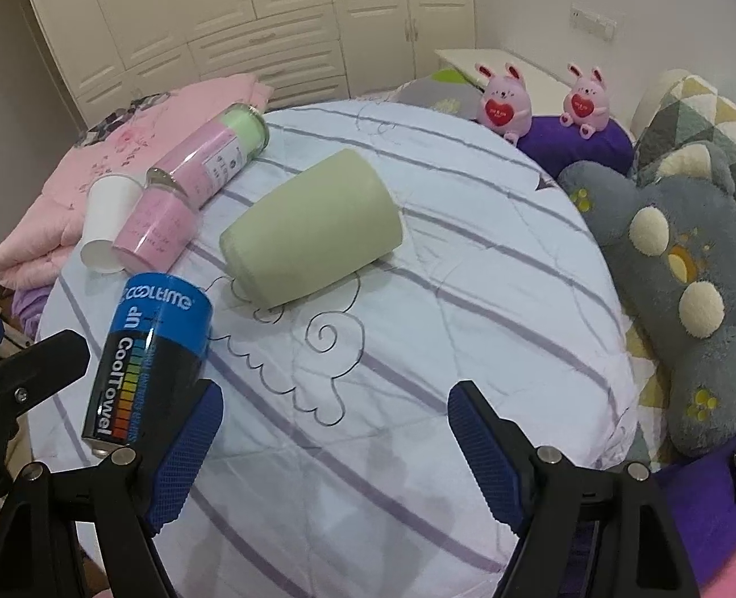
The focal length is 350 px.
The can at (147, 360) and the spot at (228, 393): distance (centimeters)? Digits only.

5.9

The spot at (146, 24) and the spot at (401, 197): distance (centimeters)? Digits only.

193.7

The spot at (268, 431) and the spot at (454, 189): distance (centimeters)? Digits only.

24.0

